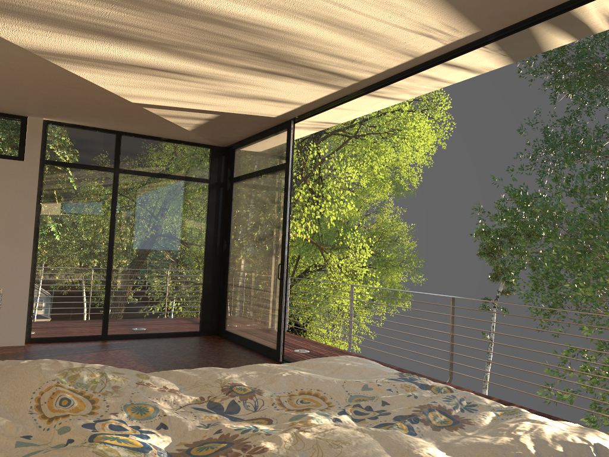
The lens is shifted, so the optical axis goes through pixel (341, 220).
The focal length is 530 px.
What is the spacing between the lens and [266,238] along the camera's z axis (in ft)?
19.0

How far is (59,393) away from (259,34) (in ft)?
6.82

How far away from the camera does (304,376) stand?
6.74 feet

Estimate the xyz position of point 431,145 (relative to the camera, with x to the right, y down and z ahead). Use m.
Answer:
(2.38, -1.98, 13.88)

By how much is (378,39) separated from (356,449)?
98.0 inches

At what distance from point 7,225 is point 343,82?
403 cm

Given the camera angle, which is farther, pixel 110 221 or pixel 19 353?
pixel 110 221

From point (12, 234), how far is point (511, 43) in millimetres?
5275

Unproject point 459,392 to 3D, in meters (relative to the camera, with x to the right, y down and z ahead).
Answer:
(0.44, 0.64, 1.97)

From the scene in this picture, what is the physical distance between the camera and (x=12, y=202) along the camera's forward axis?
5.62m

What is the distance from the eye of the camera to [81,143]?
240 inches

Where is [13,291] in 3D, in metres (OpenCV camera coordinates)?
(-3.49, 0.76, 5.60)

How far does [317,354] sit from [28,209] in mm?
3517

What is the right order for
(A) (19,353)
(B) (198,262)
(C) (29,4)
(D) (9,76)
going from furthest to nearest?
(B) (198,262)
(A) (19,353)
(D) (9,76)
(C) (29,4)

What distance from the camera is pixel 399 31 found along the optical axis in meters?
3.02

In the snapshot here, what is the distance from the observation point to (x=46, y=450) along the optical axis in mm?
1170

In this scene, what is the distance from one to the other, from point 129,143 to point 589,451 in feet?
20.2

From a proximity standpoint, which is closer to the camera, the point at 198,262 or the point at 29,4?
the point at 29,4

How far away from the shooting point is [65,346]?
18.6ft

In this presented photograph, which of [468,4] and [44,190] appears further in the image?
[44,190]

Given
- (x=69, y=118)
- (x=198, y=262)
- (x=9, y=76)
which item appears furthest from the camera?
(x=198, y=262)

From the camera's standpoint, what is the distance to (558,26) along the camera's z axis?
321cm

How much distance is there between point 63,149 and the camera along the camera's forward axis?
600 centimetres
